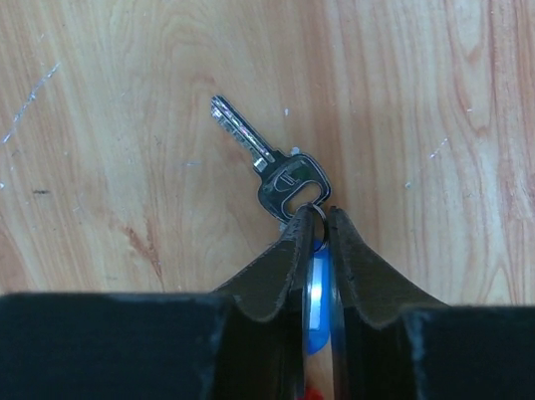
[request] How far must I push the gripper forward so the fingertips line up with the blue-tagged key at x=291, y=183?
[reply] 1.0 cm in the pointing direction.
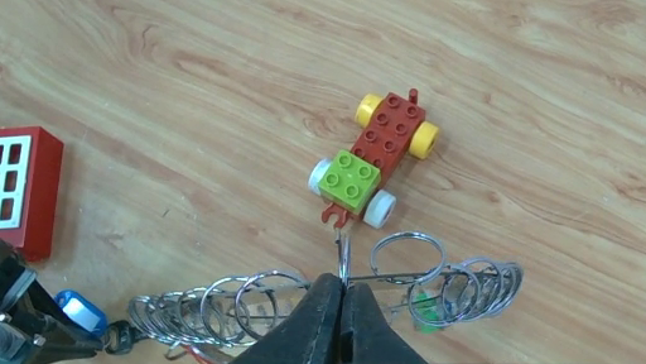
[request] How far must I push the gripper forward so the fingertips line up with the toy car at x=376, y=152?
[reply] 21.1 cm in the pointing direction.
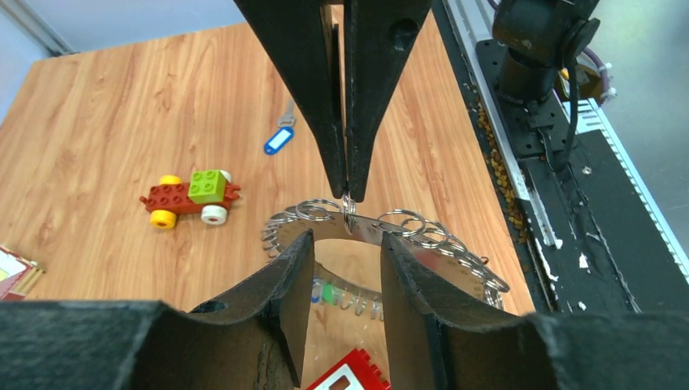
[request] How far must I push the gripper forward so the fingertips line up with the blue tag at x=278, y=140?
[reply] 26.8 cm in the pointing direction.
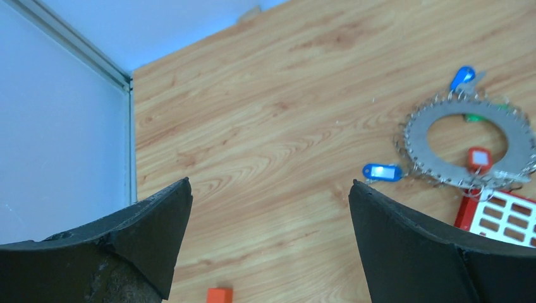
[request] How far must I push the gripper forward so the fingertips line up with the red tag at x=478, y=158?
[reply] 11.5 cm in the pointing direction.
